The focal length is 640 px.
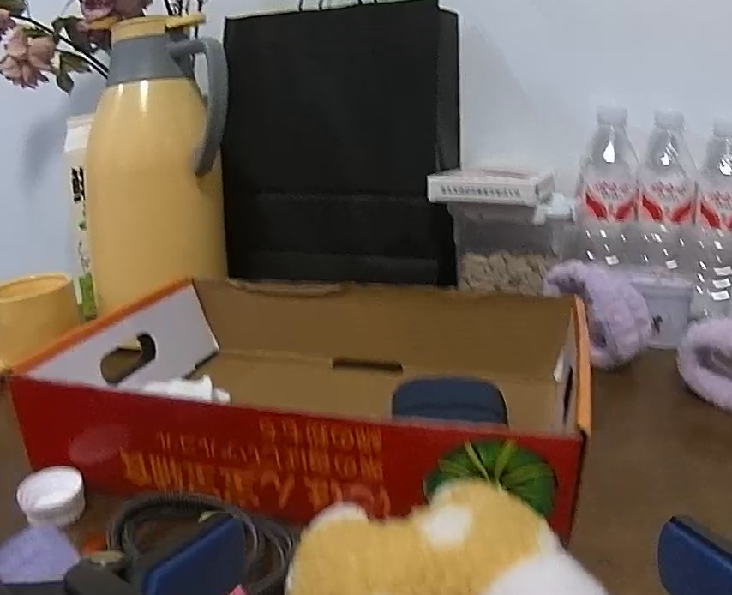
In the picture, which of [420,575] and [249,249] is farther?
[249,249]

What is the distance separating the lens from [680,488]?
31.6cm

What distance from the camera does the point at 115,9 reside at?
572mm

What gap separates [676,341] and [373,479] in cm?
38.8

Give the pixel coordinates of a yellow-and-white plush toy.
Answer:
(443, 591)

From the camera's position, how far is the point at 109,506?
1.053 feet

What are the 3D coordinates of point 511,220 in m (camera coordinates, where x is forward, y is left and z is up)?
(0.564, -0.129, 0.071)

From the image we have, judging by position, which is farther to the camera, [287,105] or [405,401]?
[287,105]

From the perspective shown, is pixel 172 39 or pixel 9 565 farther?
pixel 172 39

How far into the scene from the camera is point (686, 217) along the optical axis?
583 mm

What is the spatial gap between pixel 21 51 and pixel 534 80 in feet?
1.832

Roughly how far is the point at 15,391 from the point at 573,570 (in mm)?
313

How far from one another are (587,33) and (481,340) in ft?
1.248

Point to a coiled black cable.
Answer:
[195,523]

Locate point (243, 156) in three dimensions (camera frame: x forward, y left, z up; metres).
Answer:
(0.670, 0.133, 0.152)

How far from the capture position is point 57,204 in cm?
90.5

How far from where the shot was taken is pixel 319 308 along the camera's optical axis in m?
0.508

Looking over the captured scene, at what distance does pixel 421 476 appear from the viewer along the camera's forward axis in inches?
10.57

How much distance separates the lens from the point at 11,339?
0.499 metres
